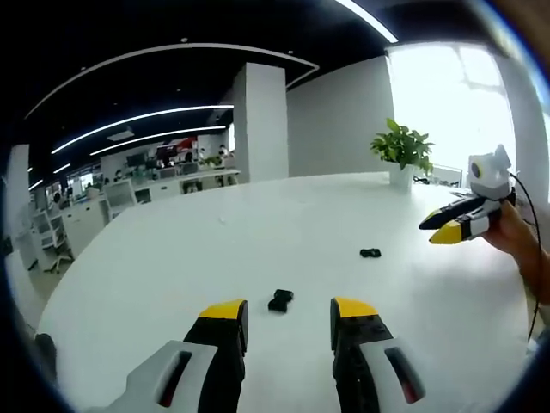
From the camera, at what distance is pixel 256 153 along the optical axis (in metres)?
2.660

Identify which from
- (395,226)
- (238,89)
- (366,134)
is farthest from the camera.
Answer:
(238,89)

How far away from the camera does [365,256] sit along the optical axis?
0.250 m

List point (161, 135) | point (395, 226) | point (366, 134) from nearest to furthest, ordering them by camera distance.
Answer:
point (395, 226)
point (366, 134)
point (161, 135)

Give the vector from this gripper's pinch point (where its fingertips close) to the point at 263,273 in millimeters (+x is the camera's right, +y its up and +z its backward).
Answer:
(-23, -26, -106)

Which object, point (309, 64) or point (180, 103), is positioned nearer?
point (309, 64)

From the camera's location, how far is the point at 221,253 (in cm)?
28.2

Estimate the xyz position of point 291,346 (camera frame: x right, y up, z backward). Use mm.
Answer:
(8, -111, -126)

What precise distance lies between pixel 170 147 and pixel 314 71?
4.152 m

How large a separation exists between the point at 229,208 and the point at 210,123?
17.962ft

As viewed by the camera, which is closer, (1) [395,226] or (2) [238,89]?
(1) [395,226]

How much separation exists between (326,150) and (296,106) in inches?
47.18

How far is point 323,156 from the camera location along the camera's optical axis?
2.966 meters

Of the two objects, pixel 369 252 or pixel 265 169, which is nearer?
pixel 369 252

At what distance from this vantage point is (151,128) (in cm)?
389.6

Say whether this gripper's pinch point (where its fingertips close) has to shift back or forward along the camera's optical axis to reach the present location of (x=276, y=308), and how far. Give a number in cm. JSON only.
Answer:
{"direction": "forward", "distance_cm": 4.4}

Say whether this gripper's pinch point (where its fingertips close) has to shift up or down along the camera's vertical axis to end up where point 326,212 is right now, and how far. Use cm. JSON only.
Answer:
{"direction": "up", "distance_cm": 5.7}

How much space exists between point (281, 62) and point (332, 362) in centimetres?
333.0

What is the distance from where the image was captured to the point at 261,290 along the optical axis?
19.8cm

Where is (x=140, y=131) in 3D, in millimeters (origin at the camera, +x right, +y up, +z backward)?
(-4254, 2518, -3740)

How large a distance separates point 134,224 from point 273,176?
2588mm

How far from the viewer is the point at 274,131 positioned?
266.0 centimetres

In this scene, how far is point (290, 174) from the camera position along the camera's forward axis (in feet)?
12.383

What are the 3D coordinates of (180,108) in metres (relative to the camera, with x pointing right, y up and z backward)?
(-2.663, 2.763, -3.560)

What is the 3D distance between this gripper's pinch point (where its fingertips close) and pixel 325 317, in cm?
7.3

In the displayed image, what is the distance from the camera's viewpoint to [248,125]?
2.458 meters

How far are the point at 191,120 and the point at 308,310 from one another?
5.876 metres
